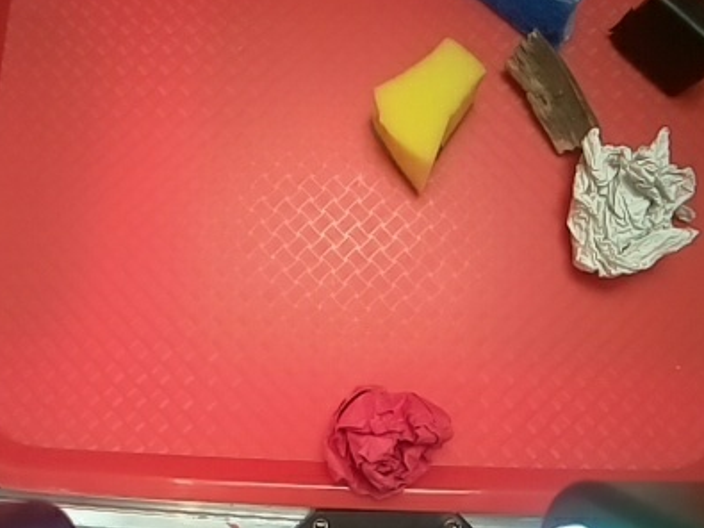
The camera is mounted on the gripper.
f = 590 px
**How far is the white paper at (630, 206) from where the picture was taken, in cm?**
Depth: 29 centimeters.

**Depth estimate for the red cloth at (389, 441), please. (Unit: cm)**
The depth is 26 centimeters.

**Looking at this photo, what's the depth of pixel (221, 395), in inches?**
Around 11 inches.

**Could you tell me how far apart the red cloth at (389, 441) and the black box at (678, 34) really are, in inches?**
About 9 inches.

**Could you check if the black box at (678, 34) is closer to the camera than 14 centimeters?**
no

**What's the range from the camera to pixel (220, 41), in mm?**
Approximately 319 millimeters.

